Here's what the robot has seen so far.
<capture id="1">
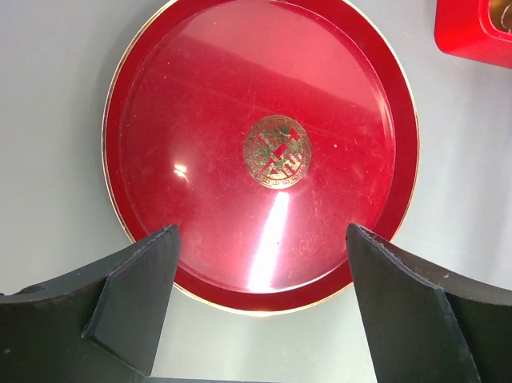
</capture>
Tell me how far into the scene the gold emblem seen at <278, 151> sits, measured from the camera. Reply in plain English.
I'd say 30.0 cm.
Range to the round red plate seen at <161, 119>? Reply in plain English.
Maybe 26.6 cm.
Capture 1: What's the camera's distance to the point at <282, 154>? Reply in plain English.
About 30.3 cm.
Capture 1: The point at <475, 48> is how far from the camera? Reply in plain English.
About 34.0 cm.
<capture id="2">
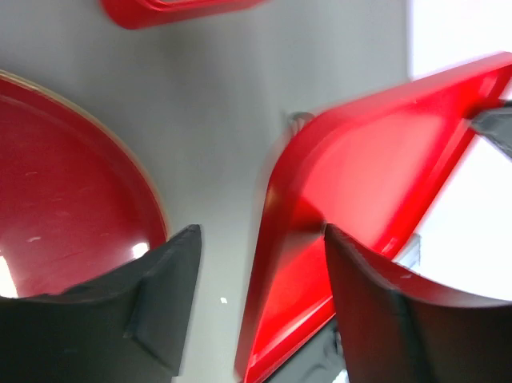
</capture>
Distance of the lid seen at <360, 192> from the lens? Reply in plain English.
About 17.1 cm.
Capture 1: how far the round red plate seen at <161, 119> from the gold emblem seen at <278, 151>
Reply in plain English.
Around 11.0 cm, point to point.
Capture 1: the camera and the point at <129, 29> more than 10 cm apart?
Yes
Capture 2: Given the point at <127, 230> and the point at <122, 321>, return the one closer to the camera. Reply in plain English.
Going with the point at <122, 321>.
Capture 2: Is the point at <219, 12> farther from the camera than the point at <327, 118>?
Yes
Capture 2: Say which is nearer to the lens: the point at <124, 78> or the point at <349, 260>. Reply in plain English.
Closer: the point at <349, 260>
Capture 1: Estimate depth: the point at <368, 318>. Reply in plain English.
11.7 cm, roughly.
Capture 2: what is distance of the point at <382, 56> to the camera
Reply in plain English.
Roughly 56.9 cm.
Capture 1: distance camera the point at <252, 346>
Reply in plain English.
It's about 31.5 cm away.
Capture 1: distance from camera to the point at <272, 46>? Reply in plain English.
The point at <272, 46> sits about 29.1 cm away.
